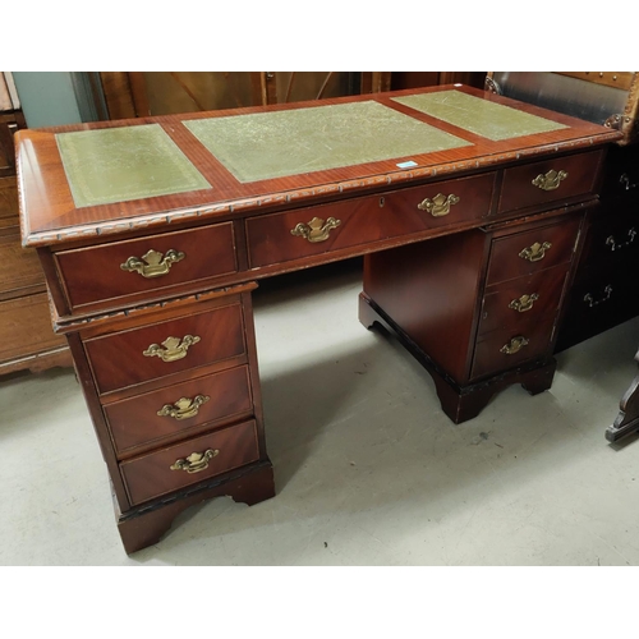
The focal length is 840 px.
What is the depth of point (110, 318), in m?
1.42
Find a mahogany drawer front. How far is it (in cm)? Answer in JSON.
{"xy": [367, 219], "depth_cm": 154.6}
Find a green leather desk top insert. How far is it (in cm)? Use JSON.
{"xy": [316, 139], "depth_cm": 165.8}
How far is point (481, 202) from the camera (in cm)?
165.6
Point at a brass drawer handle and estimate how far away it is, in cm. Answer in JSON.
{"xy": [152, 262], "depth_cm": 140.8}
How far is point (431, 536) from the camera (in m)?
1.72
